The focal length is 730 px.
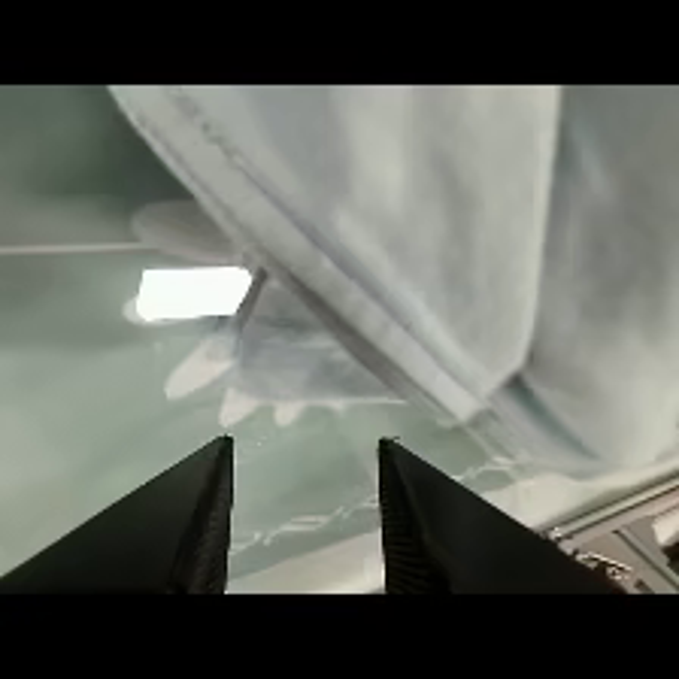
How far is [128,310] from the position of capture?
162mm

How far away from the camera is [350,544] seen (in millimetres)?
286

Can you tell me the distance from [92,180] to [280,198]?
0.04 meters

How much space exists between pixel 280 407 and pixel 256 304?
0.134 ft

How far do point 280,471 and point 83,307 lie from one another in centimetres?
9.6

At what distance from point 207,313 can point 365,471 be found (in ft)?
0.35

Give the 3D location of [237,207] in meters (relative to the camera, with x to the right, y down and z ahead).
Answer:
(-0.017, -0.031, 0.159)

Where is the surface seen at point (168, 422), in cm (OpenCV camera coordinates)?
(-3.8, 1.9, 19.0)

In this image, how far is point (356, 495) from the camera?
26.5 cm

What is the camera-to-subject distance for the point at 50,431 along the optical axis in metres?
0.17

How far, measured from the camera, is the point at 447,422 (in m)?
0.27

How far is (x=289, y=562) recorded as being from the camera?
268 mm

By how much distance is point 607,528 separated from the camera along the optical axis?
431mm

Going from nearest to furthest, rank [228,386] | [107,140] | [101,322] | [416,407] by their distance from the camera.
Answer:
[107,140] → [101,322] → [228,386] → [416,407]

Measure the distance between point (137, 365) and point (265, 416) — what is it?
1.93 inches

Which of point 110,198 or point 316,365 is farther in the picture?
point 316,365

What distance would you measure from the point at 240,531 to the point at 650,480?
1.063 feet

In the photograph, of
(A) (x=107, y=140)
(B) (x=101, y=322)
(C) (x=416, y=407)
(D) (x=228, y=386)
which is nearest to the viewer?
(A) (x=107, y=140)

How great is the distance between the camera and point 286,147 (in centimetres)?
15.6

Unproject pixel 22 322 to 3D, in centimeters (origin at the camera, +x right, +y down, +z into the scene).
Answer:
(-6.0, -0.6, 14.9)

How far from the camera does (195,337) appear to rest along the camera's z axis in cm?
17.8

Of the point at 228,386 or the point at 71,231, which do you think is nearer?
the point at 71,231
